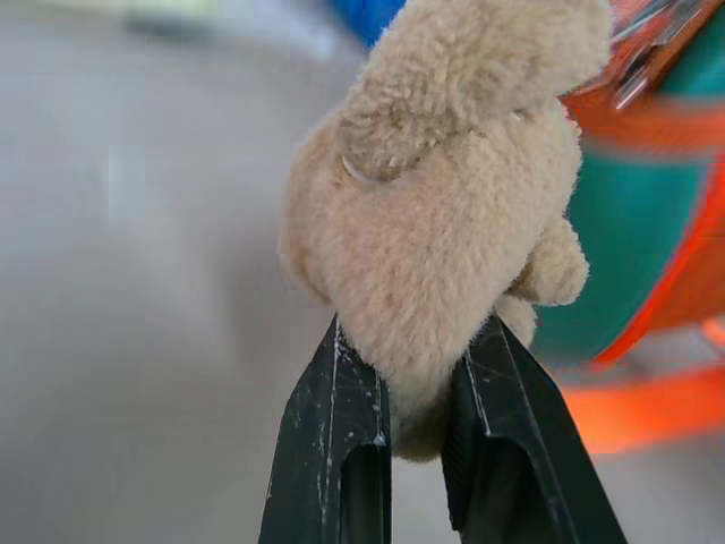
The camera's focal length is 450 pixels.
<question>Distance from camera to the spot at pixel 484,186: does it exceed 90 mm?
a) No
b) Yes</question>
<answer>a) No</answer>
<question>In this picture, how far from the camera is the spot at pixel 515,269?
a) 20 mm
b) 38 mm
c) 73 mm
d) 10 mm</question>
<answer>c) 73 mm</answer>
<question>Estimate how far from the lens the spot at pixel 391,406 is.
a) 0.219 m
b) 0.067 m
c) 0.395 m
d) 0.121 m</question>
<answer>b) 0.067 m</answer>
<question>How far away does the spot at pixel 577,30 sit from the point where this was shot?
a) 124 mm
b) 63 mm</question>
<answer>b) 63 mm</answer>
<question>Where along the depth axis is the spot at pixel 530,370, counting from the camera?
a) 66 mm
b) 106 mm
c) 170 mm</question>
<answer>a) 66 mm</answer>
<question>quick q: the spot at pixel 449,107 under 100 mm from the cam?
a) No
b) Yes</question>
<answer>b) Yes</answer>
